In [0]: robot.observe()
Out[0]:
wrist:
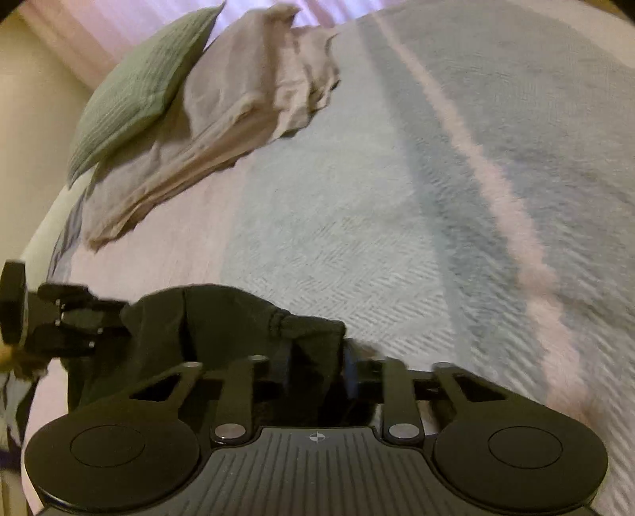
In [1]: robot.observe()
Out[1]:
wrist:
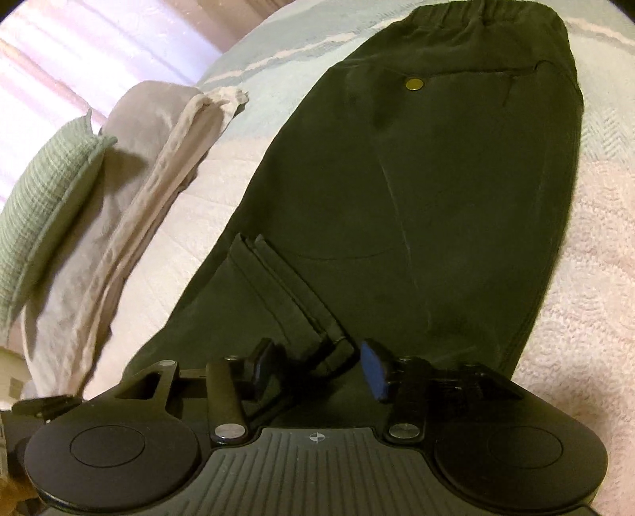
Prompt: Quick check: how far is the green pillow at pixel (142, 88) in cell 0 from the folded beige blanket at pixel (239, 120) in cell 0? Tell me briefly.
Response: Best guess: 20.6cm.

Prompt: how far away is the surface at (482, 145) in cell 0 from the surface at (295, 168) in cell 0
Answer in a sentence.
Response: My estimate is 22.2cm.

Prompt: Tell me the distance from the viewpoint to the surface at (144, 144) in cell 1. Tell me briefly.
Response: Looks like 40.6cm.

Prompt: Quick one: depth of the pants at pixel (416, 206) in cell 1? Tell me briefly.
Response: 16.4cm from the camera.

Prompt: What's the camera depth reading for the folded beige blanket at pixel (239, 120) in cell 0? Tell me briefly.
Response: Maybe 41.0cm.

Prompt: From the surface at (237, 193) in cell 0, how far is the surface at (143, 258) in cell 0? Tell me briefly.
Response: About 22.1cm.

